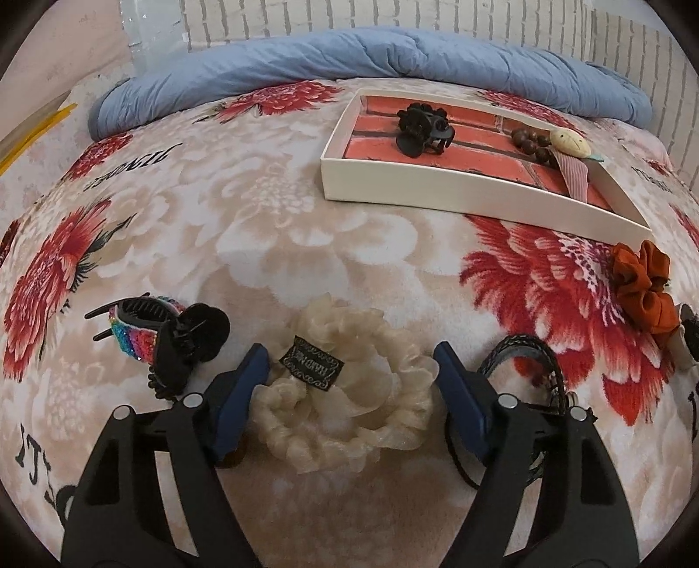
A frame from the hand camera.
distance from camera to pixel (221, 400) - 70 mm
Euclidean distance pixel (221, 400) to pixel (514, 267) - 169 mm
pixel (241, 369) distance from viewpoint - 88 mm
